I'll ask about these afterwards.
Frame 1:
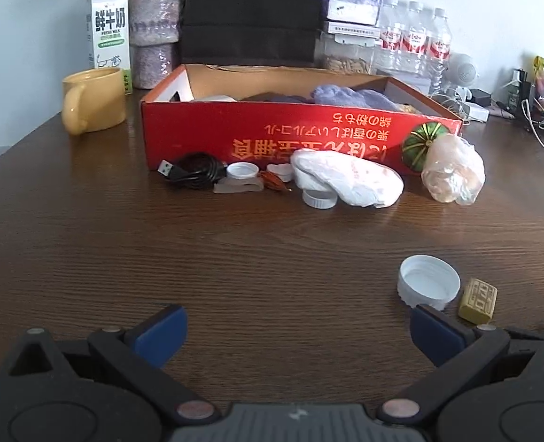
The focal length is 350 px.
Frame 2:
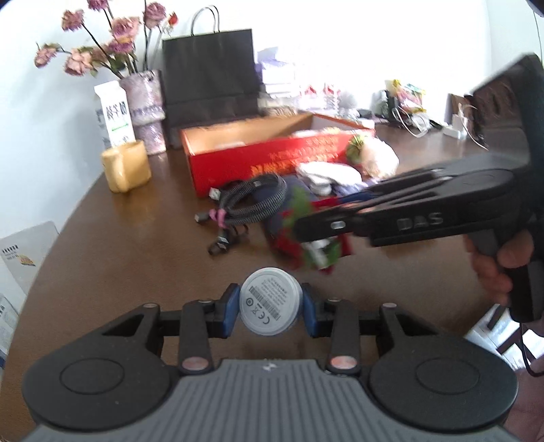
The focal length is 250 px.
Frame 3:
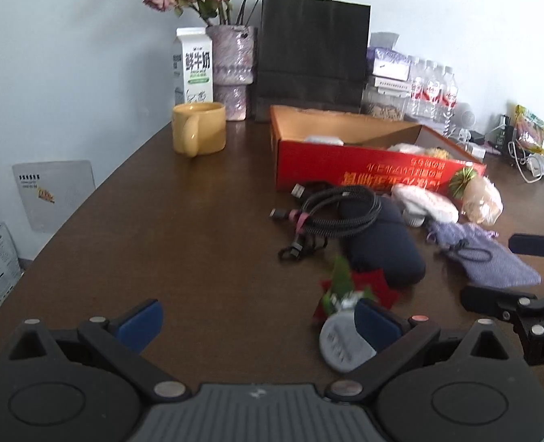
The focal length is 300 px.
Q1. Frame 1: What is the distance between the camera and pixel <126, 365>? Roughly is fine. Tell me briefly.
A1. Maybe 3 inches.

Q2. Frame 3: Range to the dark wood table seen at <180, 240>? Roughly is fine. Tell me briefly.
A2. 12 inches from the camera.

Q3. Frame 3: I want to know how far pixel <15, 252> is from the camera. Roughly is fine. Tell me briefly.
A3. Its depth is about 42 inches.

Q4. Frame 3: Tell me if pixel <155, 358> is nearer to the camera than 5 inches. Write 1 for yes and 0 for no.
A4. 0

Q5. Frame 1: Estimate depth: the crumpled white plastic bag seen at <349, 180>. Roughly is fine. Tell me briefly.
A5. 11 inches from the camera.

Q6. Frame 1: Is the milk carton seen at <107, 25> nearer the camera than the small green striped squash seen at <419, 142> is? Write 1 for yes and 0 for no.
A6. 0

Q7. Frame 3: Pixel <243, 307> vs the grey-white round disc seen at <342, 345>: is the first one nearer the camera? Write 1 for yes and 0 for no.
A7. 0

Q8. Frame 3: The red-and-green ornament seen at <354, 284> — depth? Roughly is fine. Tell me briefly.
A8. About 7 inches from the camera.

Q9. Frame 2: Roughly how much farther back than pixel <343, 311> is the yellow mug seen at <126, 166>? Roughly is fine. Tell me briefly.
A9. The yellow mug seen at <126, 166> sits 12 inches further back.

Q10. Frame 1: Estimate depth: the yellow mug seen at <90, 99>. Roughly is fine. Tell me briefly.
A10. That's 16 inches.

